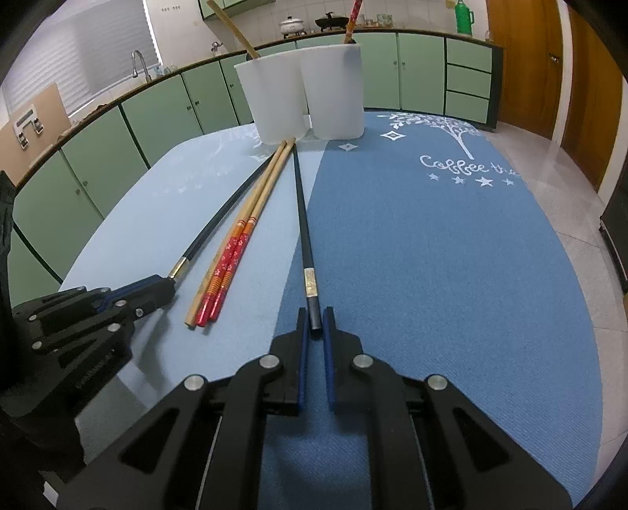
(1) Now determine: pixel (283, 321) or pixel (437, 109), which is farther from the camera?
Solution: pixel (437, 109)
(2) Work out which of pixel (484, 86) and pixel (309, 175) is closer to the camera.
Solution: pixel (309, 175)
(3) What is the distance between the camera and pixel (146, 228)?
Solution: approx. 0.224m
